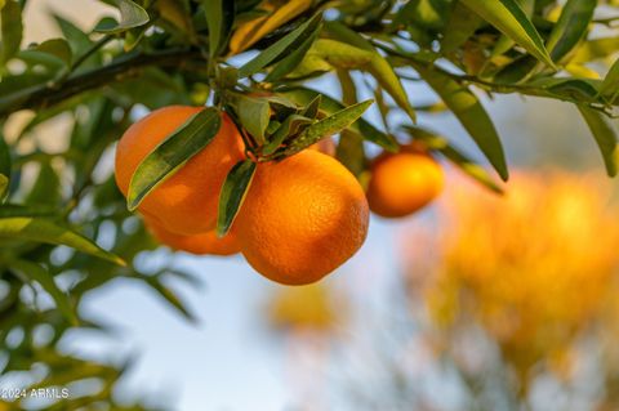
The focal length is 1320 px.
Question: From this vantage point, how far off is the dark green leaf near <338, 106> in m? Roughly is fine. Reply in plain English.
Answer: Around 0.71 meters.

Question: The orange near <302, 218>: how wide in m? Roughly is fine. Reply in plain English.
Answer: About 0.07 meters across.

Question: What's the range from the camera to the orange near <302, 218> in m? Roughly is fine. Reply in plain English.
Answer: Roughly 0.67 meters from the viewpoint.

